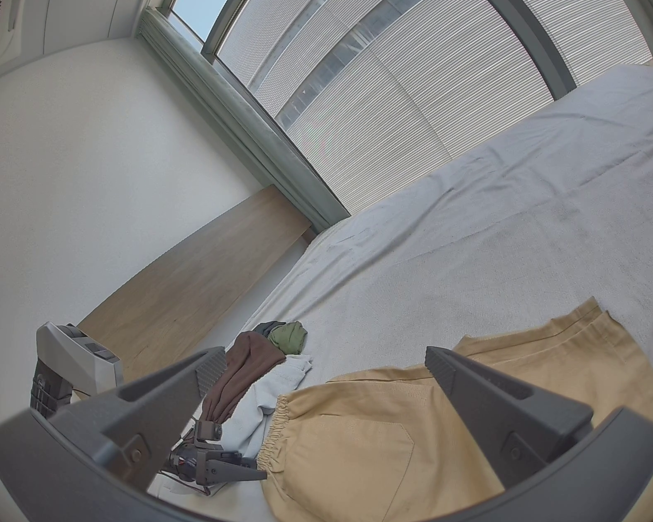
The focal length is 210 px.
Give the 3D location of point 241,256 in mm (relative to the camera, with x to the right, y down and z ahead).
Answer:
(-437, -21, 1060)

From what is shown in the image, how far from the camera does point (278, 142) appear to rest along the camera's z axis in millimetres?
1148

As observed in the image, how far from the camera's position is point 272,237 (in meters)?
1.215

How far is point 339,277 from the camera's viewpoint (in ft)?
2.178

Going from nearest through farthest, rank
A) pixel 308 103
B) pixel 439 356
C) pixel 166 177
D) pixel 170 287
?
pixel 439 356 → pixel 170 287 → pixel 166 177 → pixel 308 103

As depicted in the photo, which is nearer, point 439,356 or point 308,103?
point 439,356

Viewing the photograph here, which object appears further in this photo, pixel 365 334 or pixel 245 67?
pixel 245 67

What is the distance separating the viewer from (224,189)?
119.0cm

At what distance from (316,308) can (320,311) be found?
3.1 cm

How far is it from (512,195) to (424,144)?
76.6 cm

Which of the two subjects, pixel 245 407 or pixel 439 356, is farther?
pixel 245 407

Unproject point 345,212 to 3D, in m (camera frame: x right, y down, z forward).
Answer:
(0.119, -0.299, 1.310)

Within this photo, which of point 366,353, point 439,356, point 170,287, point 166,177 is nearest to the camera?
point 439,356

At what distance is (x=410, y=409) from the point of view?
20.0 cm

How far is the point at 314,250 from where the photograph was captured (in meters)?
1.186

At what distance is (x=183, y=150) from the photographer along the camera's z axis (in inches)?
41.71

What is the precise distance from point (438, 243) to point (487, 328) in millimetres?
253

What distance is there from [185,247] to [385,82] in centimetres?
128.1

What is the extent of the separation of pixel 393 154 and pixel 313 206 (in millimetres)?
575

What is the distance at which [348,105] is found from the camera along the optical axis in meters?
0.999

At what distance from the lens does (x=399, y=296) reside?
40.1 centimetres

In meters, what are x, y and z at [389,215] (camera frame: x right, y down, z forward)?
(0.252, -0.180, 0.823)

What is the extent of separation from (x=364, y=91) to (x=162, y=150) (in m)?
1.200
